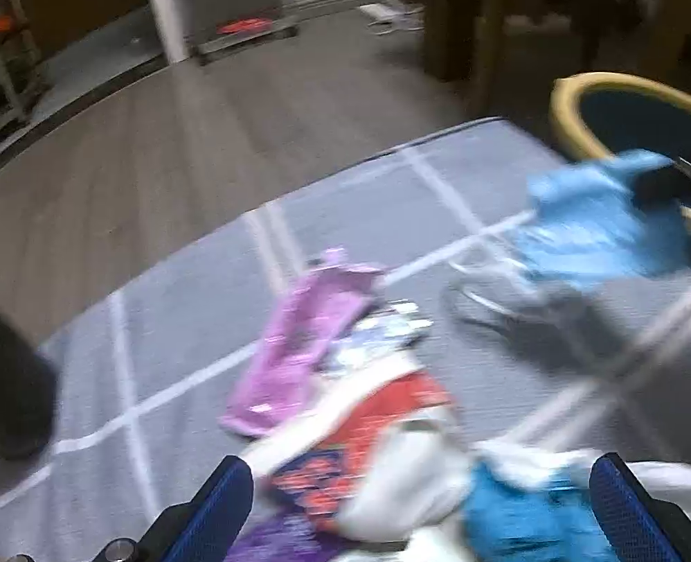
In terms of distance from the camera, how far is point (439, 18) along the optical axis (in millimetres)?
798

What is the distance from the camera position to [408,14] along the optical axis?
4.283ft

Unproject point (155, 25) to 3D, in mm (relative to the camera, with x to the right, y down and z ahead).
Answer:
(-1147, -1488, 1962)

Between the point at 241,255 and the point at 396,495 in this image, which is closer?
the point at 396,495

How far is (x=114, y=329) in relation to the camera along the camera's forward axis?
10.42 inches

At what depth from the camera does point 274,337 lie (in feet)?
0.70

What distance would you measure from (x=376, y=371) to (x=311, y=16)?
1.61 meters

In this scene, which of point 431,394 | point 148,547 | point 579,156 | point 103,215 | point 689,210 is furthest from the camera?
point 103,215

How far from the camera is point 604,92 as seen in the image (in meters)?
0.36

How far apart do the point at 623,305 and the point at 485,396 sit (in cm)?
11.0

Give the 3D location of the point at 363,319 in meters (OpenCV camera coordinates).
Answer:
(0.010, 0.021, 0.232)

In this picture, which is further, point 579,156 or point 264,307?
point 579,156

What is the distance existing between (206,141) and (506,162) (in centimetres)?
73.5

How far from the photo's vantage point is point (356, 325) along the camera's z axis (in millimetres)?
231

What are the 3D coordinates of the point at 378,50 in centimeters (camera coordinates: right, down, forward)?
(6.5, -66.0, 109.0)

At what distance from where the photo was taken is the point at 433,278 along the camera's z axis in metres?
0.25

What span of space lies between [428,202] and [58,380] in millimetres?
289

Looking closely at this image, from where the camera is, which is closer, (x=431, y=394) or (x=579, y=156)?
(x=431, y=394)

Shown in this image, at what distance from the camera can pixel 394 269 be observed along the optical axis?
0.26 meters

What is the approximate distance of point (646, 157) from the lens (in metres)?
0.15

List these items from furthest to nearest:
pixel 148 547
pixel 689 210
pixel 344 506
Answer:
pixel 689 210, pixel 344 506, pixel 148 547

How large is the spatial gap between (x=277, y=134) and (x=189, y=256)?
0.61 m

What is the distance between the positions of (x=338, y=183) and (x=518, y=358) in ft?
0.61
